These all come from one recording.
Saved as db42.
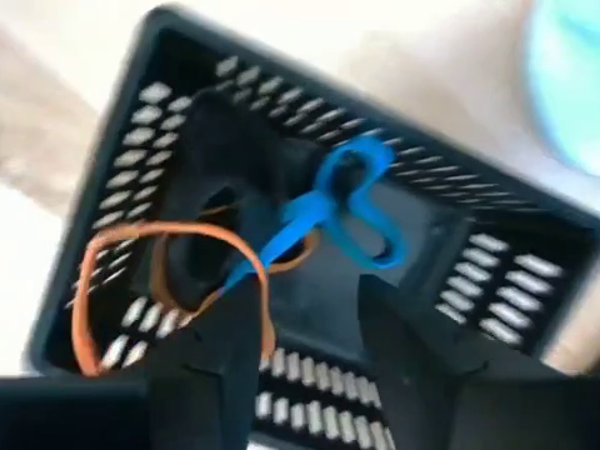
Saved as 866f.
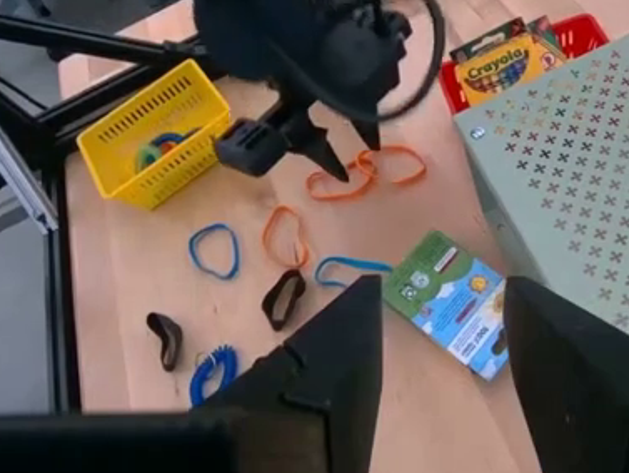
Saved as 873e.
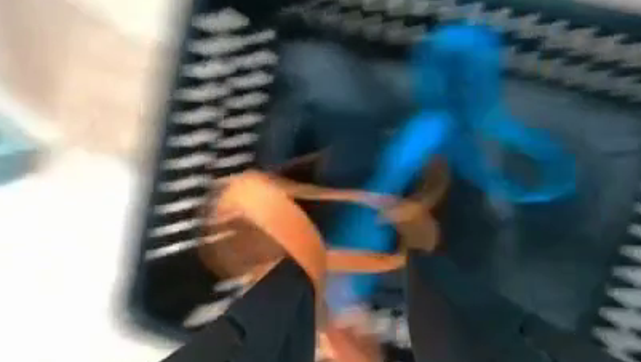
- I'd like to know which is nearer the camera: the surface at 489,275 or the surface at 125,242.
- the surface at 489,275
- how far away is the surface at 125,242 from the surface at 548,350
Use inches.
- 6.8 inches
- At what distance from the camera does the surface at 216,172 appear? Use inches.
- 6.6 inches
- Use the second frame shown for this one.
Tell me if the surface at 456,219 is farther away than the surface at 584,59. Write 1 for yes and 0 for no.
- 1
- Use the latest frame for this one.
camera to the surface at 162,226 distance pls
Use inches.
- 5.9 inches
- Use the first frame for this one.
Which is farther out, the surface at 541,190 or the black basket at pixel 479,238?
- the black basket at pixel 479,238
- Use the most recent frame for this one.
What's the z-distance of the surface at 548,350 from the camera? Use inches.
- 2.6 inches
